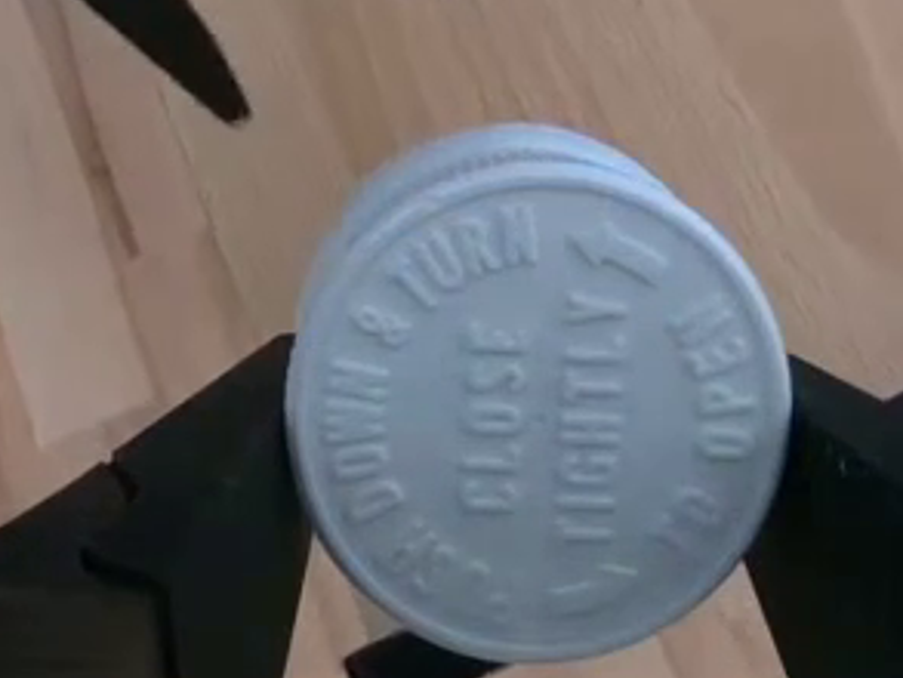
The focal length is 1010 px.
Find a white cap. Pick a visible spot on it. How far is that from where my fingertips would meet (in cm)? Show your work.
Where the fingertips would meet: pixel (531, 371), depth ≈ 10.9 cm
White cap: pixel (540, 405), depth ≈ 8.4 cm
Ahead = object depth − fingertip depth = 8.4 − 10.9 = -2.5 cm
Right of the fingertips ≈ -0.2 cm
Down from the fingertips ≈ -0.1 cm
Total distance = √(ahead² + right² + down²) = √((-2.5)² + (-0.2)² + (-0.1)²) = 2.5 cm
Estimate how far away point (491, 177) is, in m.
0.083
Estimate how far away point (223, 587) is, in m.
0.070
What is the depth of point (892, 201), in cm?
20.6
